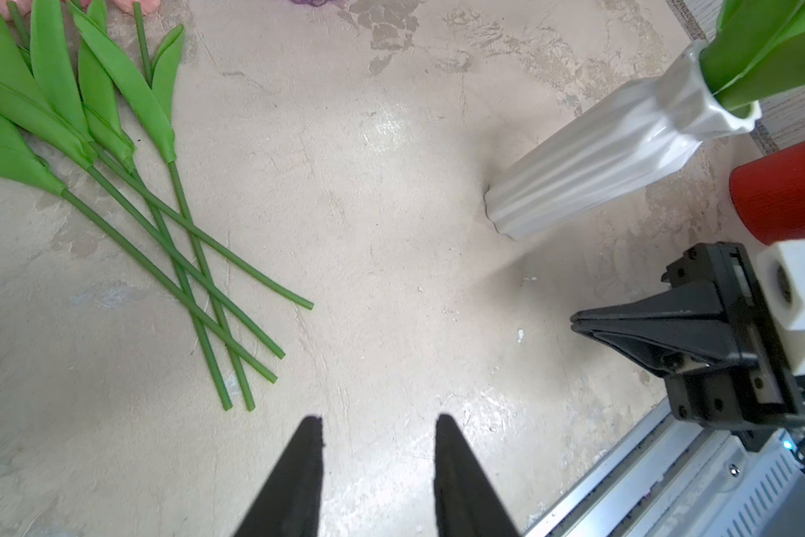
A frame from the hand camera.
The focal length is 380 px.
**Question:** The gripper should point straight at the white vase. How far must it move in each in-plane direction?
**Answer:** right: 14.6 centimetres and up: 2.4 centimetres

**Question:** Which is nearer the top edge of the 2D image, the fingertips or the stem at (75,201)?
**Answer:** the stem at (75,201)

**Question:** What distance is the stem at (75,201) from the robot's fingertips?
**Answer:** 25.4 centimetres

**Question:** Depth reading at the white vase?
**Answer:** 22.5 centimetres

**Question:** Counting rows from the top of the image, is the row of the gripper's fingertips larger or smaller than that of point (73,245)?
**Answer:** larger

